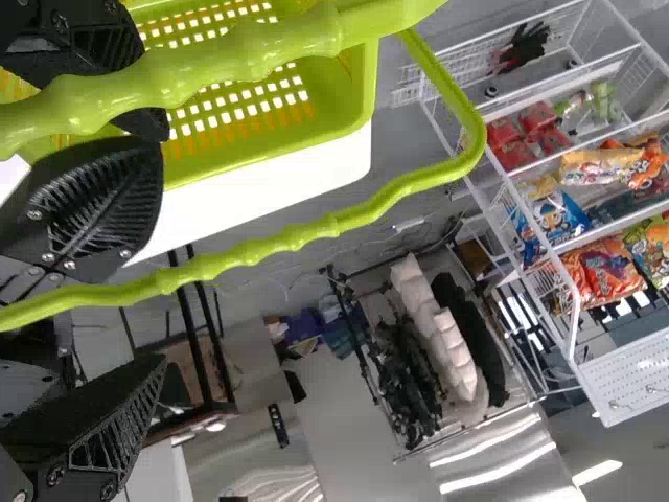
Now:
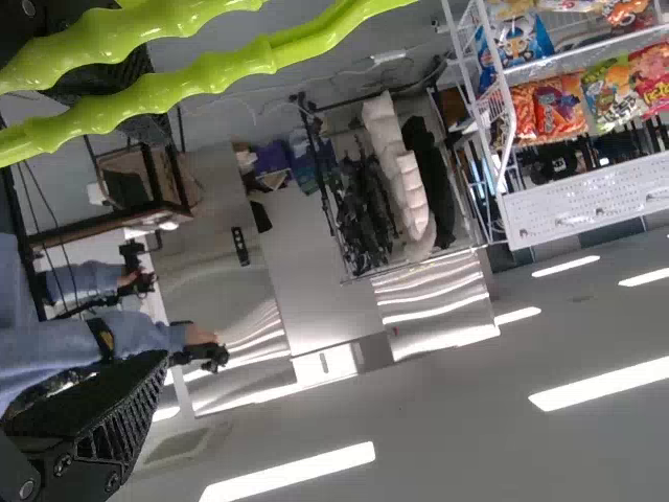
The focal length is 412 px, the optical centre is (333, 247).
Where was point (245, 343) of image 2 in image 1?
out of view
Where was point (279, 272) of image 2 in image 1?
[318, 447]
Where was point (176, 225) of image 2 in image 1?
[223, 425]
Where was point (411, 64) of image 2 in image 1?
[429, 227]
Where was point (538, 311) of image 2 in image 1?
[620, 464]
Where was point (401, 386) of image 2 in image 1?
out of view
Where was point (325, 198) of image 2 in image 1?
[364, 365]
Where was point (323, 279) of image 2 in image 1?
[367, 451]
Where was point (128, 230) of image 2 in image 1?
[174, 438]
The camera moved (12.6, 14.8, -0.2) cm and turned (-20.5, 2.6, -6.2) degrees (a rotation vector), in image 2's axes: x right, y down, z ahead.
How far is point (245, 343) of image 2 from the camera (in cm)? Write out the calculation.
Match in image 1: out of view, so can't triangulate
Depth by eye ≈ 382.6 cm
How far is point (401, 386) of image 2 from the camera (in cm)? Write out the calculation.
Match in image 1: out of view, so can't triangulate
Depth by eye ≈ 390.4 cm
